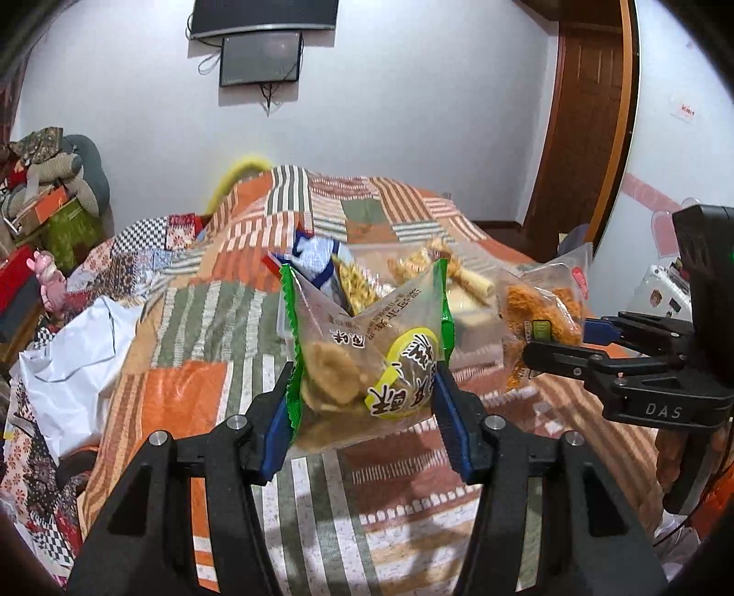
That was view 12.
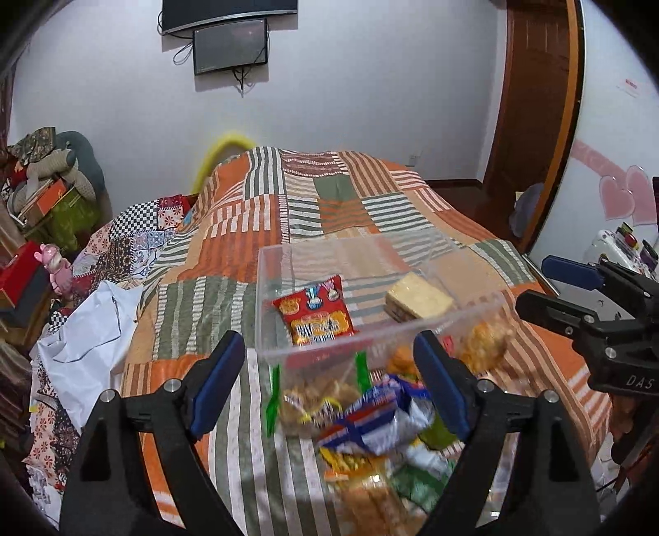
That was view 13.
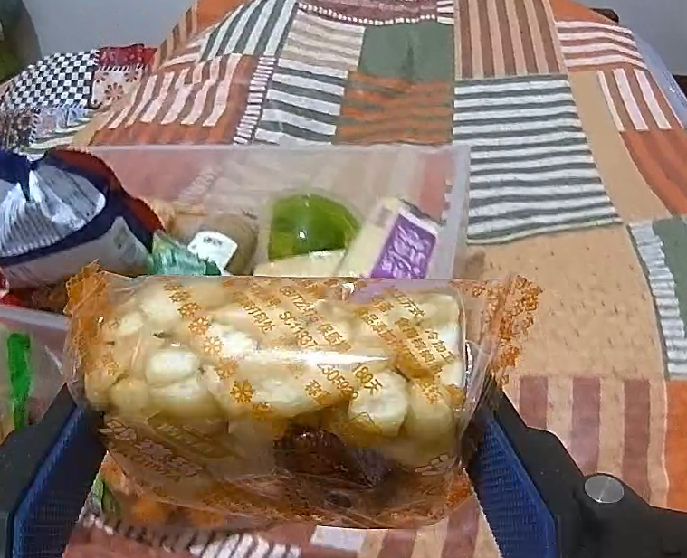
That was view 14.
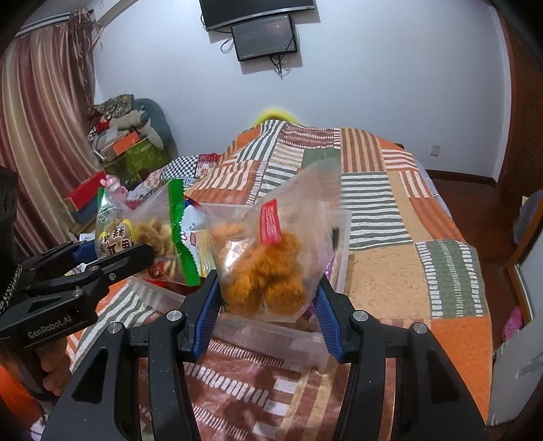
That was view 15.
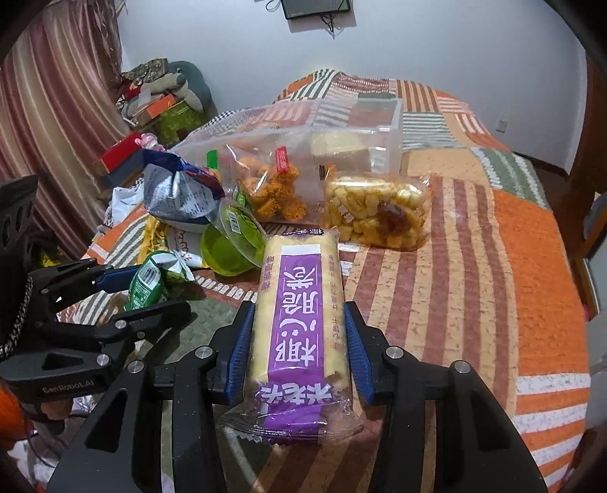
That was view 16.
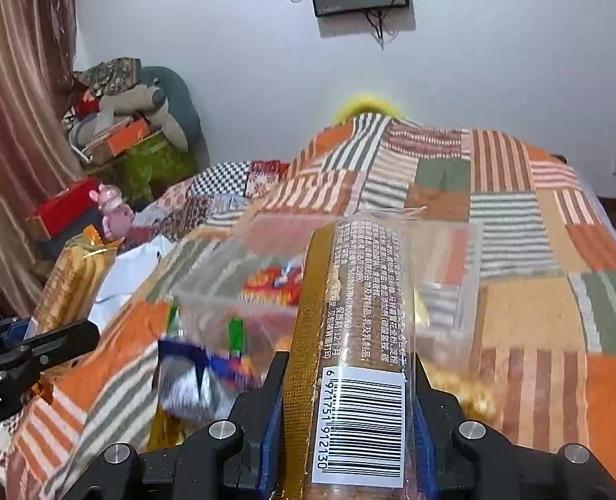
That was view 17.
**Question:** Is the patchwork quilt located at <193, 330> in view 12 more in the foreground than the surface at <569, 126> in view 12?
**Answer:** yes

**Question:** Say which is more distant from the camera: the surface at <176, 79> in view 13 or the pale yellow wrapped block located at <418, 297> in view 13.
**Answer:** The more distant is the surface at <176, 79> in view 13.

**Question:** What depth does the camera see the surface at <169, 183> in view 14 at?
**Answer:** The depth is 33.8 cm.

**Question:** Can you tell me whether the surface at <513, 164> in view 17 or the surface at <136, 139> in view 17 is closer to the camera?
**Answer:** Should be the surface at <513, 164> in view 17.

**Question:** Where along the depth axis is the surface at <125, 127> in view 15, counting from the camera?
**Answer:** That's 130.4 cm.

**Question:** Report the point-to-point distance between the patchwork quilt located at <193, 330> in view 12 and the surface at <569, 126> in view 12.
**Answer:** I'd say 241.7 cm.

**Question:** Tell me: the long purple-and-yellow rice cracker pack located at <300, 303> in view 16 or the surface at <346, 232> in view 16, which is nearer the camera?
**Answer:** The long purple-and-yellow rice cracker pack located at <300, 303> in view 16 is in front.

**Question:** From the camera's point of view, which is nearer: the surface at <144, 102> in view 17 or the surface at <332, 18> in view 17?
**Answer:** The surface at <332, 18> in view 17 is closer.

